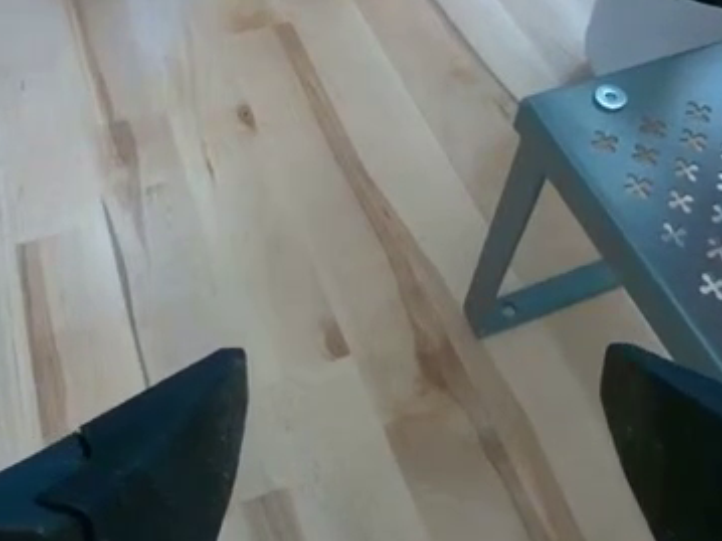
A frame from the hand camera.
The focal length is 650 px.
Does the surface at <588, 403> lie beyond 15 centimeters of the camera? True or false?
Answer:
true
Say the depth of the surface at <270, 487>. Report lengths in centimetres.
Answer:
26.0 centimeters.
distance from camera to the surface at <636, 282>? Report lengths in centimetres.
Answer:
16.0 centimeters from the camera.
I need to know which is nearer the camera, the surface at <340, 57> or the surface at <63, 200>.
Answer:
the surface at <63, 200>
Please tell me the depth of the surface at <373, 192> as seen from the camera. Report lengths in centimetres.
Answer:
The camera is 33.8 centimeters from the surface at <373, 192>.
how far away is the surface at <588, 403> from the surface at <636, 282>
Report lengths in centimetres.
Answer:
Around 13.4 centimeters.
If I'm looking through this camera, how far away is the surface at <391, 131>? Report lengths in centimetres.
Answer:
About 35.9 centimeters from the camera.
